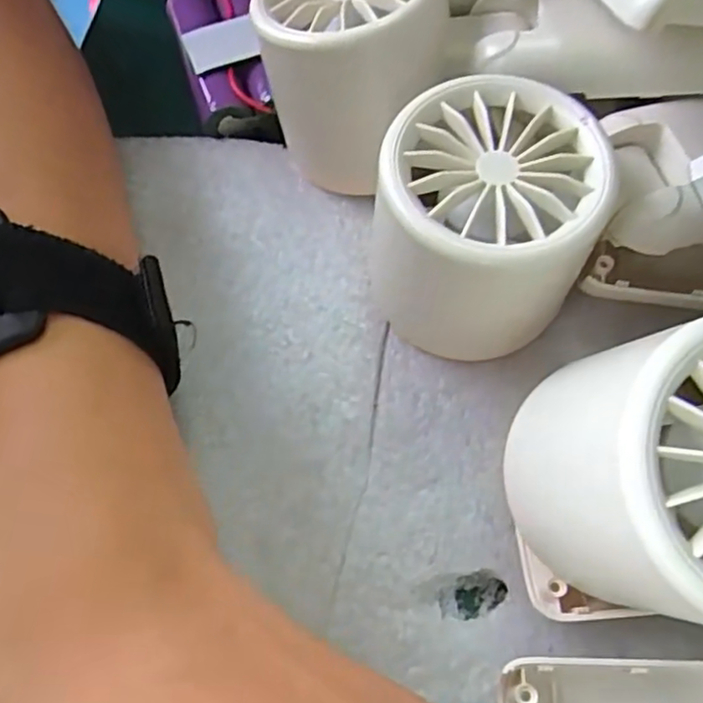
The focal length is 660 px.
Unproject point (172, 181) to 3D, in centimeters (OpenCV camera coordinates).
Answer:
(-6.0, -5.7, 22.2)

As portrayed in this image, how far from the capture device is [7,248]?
0.454 ft

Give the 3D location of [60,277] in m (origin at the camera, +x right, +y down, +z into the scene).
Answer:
(-0.063, -0.016, 0.145)

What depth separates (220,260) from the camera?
0.677 ft

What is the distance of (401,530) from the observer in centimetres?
17.3

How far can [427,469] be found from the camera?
0.587ft

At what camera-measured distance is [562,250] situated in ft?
0.476

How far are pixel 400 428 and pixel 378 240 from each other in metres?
0.059

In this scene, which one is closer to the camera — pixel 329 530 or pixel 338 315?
pixel 329 530

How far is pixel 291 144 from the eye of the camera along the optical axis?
0.226 meters

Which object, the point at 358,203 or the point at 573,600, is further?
the point at 358,203

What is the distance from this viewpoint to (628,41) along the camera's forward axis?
173mm

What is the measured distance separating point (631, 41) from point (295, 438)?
0.137m

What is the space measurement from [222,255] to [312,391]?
54mm

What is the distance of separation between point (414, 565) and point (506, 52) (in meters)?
0.138

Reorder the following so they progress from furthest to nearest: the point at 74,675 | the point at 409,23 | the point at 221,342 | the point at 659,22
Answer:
1. the point at 221,342
2. the point at 409,23
3. the point at 659,22
4. the point at 74,675

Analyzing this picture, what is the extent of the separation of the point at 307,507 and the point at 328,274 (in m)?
0.070

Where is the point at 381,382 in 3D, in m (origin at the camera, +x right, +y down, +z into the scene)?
(0.008, 0.009, 0.187)

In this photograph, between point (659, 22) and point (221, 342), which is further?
point (221, 342)

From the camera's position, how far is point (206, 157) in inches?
8.96

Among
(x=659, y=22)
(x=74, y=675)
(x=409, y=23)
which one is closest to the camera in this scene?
(x=74, y=675)

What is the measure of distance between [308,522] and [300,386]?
1.49 inches

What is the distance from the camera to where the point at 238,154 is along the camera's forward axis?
0.750ft
